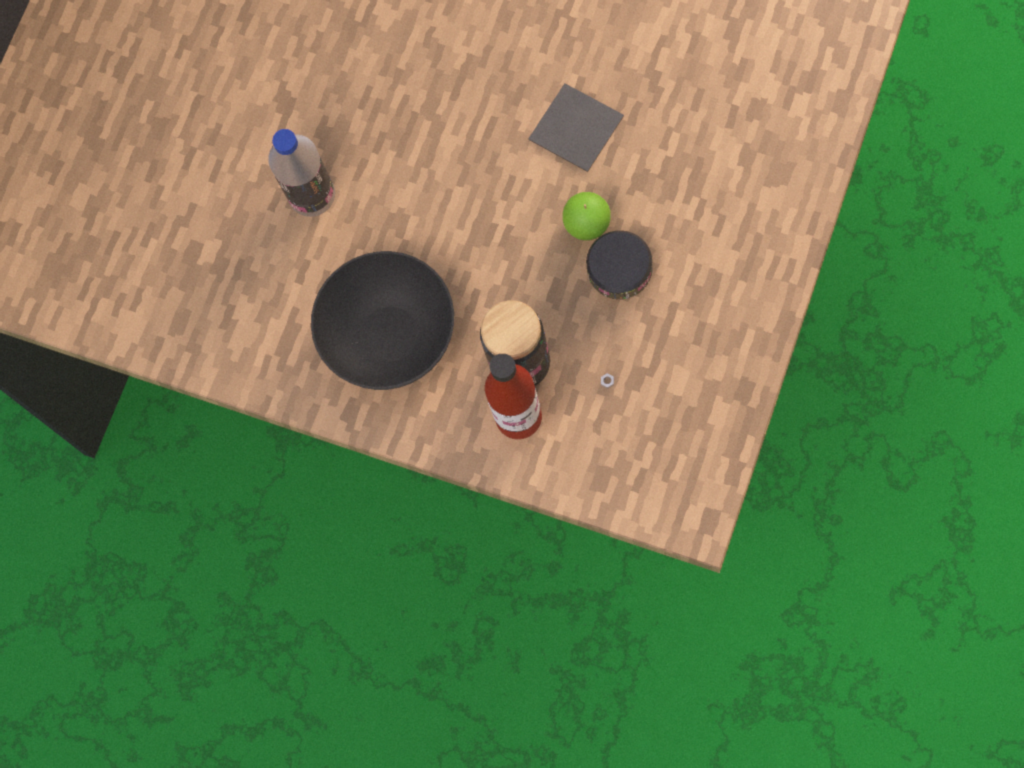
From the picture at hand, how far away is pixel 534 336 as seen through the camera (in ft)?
7.40

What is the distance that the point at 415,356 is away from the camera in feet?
7.90

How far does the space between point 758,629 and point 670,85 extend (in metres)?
1.09

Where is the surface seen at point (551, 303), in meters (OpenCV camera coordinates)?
(0.051, -0.105, 2.420)

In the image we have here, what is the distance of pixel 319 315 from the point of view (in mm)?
2389

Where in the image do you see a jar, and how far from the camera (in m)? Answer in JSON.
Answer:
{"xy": [516, 337], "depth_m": 2.257}

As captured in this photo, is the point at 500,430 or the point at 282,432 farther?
the point at 282,432

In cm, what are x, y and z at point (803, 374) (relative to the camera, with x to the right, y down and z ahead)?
(51.6, -1.7, 329.6)

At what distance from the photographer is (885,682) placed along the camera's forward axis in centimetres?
313.7

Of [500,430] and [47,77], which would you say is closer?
[500,430]

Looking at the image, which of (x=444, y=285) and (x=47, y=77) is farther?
(x=47, y=77)

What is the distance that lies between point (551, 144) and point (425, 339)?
31.4 centimetres

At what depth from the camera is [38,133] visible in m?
2.55

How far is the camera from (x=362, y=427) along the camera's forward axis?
7.860 ft

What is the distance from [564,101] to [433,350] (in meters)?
0.39

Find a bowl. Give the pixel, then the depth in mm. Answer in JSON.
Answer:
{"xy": [382, 320], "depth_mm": 2429}

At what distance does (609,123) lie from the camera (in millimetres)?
2477

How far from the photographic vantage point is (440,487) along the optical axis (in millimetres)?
3296

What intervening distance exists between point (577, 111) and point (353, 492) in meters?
1.06
